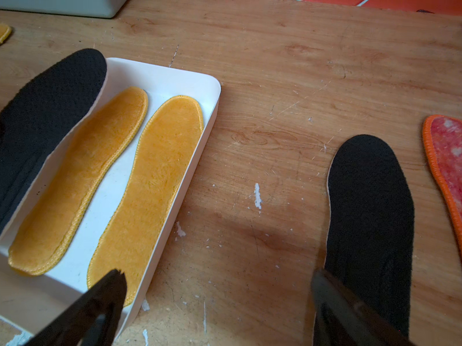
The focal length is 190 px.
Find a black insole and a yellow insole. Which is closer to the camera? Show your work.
Black insole: pixel (369, 242), depth ≈ 18.3 cm
Yellow insole: pixel (107, 131), depth ≈ 25.1 cm
Compare the depths: 18.3 < 25.1
Closer: black insole
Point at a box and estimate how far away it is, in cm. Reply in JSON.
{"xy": [26, 300], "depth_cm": 16.6}
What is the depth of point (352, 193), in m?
0.205
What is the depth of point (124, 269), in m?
0.180
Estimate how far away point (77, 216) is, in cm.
20.5
